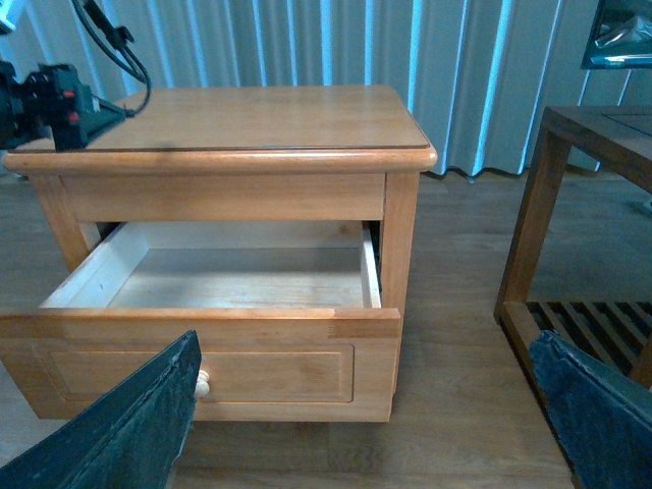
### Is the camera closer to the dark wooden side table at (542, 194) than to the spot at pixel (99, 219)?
no

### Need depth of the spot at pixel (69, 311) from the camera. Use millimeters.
roughly 353 millimeters

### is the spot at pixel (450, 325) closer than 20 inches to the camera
no

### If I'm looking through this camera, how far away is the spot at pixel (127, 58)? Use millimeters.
roughly 329 millimeters

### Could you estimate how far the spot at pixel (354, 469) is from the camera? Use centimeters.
roughly 62.9 centimeters

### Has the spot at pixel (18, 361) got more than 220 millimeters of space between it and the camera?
yes

